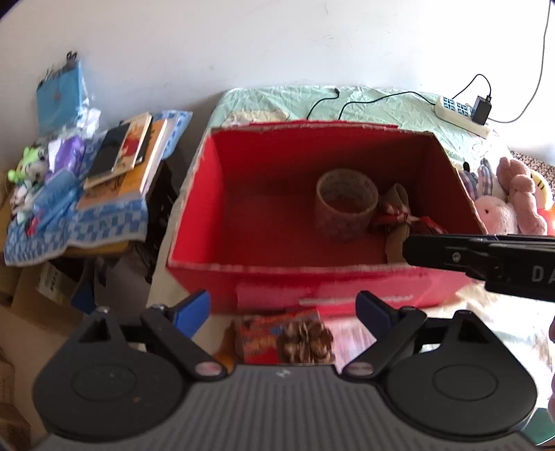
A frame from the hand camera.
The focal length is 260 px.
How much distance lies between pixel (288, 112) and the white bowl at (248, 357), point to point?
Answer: white bowl not found
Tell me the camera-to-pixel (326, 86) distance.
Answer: 0.610 m
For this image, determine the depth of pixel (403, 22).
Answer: 0.437 m
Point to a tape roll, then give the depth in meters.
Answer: (345, 203), 0.378 m
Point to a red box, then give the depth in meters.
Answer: (278, 284), 0.201 m
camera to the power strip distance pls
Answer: 0.498 m
